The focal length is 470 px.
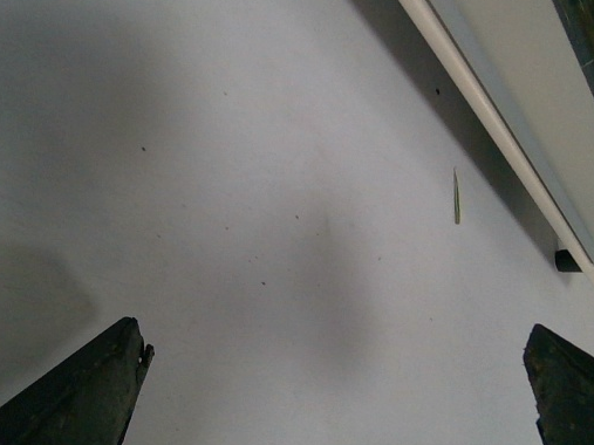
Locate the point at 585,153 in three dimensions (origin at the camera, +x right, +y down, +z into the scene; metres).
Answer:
(0.121, -0.029, 0.200)

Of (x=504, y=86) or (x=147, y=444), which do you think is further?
(x=504, y=86)

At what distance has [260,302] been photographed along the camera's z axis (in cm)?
13.9

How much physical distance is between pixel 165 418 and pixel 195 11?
0.11 meters

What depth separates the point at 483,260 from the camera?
0.25 metres

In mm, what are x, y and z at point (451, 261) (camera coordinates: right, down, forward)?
(75, 19, 228)

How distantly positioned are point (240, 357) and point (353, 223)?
2.78 inches

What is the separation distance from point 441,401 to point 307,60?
155 millimetres

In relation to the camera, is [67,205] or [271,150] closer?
[67,205]

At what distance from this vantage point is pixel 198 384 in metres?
0.12

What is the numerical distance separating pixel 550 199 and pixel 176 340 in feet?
0.63

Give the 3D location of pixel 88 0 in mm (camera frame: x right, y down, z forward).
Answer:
(-50, -53, 114)

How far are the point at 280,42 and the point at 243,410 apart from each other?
0.389 ft

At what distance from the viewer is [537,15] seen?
0.512 ft

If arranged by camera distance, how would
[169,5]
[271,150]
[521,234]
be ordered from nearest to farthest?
[169,5] → [271,150] → [521,234]

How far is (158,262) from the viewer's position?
0.12 m

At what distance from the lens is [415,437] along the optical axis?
0.19 m

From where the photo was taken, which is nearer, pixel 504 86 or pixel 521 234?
pixel 504 86

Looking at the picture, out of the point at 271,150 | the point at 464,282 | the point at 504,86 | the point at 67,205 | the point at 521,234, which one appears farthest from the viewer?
the point at 521,234

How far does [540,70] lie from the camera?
0.566ft

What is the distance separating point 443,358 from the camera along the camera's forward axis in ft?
0.70

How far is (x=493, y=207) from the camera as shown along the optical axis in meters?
0.27

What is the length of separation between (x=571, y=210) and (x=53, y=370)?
23.9 centimetres
